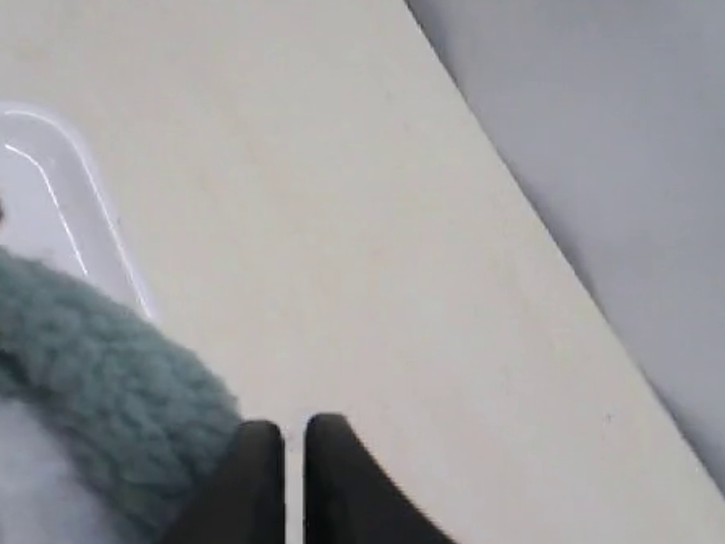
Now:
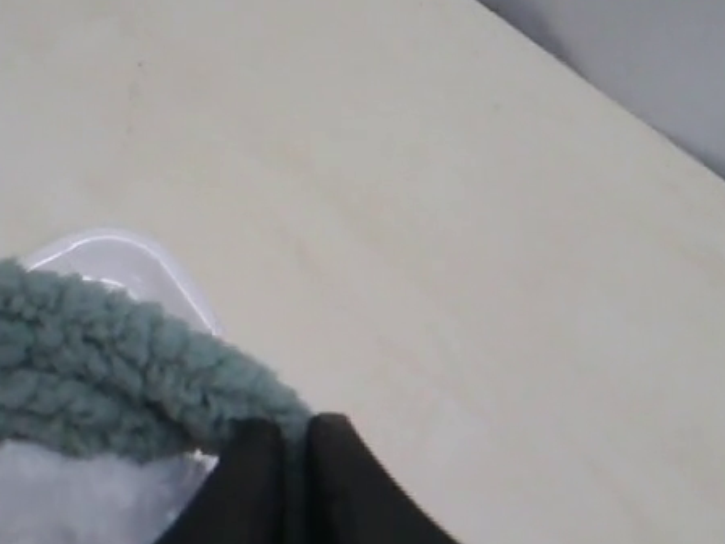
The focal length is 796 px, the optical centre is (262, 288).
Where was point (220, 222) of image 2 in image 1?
[139, 129]
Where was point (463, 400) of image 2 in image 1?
[304, 340]
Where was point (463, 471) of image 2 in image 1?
[290, 397]
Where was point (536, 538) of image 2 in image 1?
hidden
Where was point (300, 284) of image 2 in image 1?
[197, 207]
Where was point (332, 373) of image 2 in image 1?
[207, 293]
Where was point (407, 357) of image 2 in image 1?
[269, 293]
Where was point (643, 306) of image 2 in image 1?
[451, 296]
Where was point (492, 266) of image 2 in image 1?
[353, 233]
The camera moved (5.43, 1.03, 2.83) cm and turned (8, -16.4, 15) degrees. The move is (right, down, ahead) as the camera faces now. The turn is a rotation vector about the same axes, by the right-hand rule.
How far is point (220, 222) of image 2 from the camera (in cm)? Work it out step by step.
Same point in image 1: (139, 129)
Lens distortion: small
Without the rotation = (139, 129) rotated by (-8, 16.4, -15) degrees = (345, 249)
Shift in x = 345 − 220 = 125 px
Pixels from centre = 345 − 262 = 83 px
Depth = (focal length × move right − pixels from centre × move ahead) ÷ shift = (796 × 5.43 − 83 × 2.83) ÷ 125 = (4322.28 − 234.89) ÷ 125 = 4087.39 ÷ 125 = 32.7 cm
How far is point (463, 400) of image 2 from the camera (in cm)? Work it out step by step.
Same point in image 1: (304, 340)
Lens distortion: small
Without the rotation = (304, 340) rotated by (-8, 16.4, -15) degrees = (572, 414)
Shift in x = 572 − 463 = 109 px
Pixels from centre = 572 − 262 = 310 px
Depth = (focal length × move right − pixels from centre × move ahead) ÷ shift = (796 × 5.43 − 310 × 2.83) ÷ 109 = (4322.28 − 877.3) ÷ 109 = 3444.98 ÷ 109 = 31.6 cm
